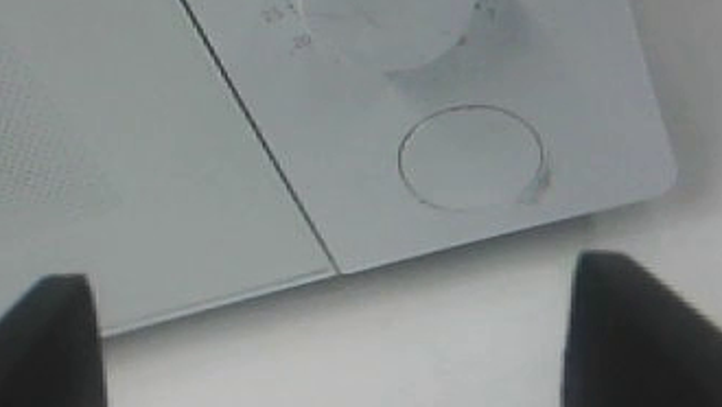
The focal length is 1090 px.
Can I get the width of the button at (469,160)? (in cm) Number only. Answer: 3.5
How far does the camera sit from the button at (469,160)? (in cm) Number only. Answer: 26.6
